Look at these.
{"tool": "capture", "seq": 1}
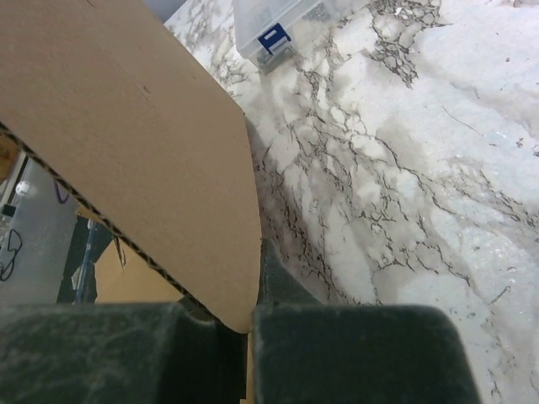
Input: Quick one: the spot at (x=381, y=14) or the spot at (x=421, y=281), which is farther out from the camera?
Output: The spot at (x=381, y=14)
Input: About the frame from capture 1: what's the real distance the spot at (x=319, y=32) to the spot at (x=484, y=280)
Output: Roughly 0.292 metres
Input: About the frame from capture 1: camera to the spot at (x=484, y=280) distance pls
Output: Roughly 0.172 metres
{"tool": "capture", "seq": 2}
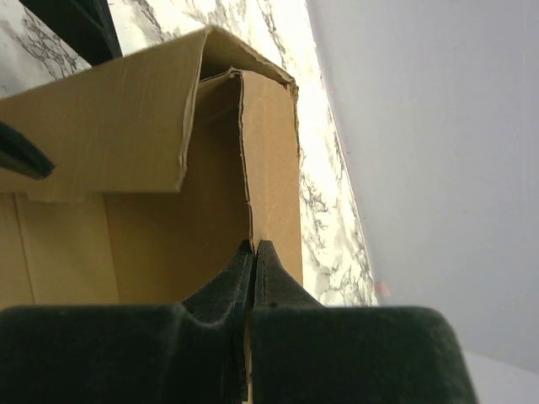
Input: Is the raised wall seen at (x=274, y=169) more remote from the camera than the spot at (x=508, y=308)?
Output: No
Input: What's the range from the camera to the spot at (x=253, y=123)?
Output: Roughly 0.131 metres
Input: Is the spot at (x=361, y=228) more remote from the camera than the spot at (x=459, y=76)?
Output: Yes
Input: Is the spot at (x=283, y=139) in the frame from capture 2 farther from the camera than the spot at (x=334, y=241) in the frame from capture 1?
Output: No
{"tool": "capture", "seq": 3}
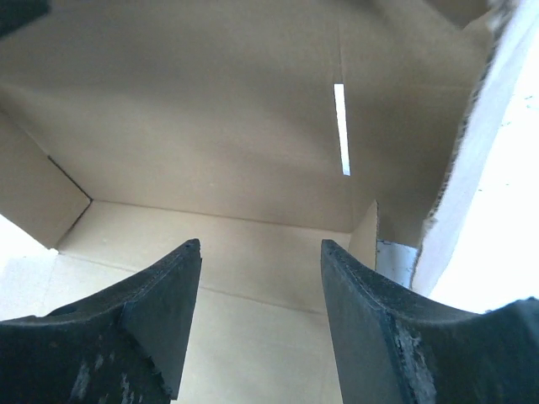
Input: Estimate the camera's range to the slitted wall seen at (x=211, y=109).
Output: Roughly 0.179 metres
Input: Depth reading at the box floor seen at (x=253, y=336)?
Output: Roughly 0.240 metres
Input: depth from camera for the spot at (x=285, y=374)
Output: Roughly 0.227 metres
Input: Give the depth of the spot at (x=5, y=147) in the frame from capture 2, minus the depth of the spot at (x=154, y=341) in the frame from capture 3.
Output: 0.026 metres
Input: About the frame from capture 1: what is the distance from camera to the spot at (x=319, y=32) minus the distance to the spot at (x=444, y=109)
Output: Roughly 0.124 metres
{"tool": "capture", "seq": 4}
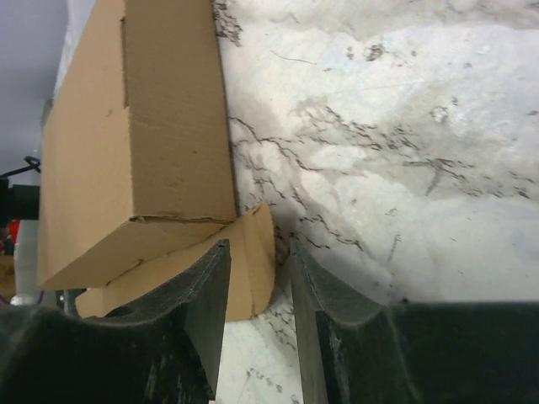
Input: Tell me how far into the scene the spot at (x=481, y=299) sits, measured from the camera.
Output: Roughly 0.107 metres
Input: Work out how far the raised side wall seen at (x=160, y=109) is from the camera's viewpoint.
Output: Roughly 0.181 metres
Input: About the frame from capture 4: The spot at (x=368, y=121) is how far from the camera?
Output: Roughly 0.140 metres
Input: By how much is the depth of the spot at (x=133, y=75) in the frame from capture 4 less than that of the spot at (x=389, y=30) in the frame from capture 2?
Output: 0.232 metres
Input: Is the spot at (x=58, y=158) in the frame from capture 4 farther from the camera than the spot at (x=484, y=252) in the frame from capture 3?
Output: Yes
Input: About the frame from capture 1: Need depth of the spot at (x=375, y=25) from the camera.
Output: Roughly 0.300 metres
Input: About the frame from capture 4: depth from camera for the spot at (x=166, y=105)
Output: Roughly 0.184 metres
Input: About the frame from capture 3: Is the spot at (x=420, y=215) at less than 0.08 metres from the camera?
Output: No
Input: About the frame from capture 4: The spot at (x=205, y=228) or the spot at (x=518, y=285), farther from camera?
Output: The spot at (x=205, y=228)
